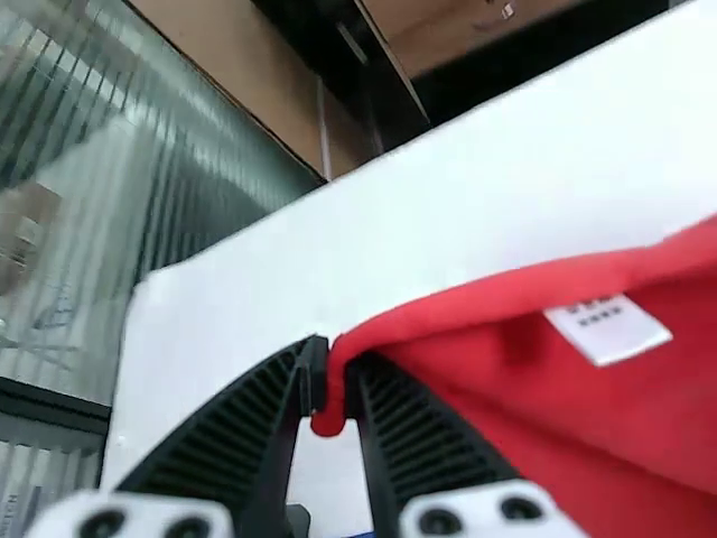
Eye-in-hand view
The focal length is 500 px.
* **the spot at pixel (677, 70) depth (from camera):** 42.1 cm.
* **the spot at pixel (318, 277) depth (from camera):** 52.6 cm.
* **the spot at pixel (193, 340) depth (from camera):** 58.3 cm.
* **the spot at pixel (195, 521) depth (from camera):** 7.1 cm.
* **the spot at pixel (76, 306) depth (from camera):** 65.8 cm.
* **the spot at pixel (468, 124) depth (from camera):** 51.5 cm.
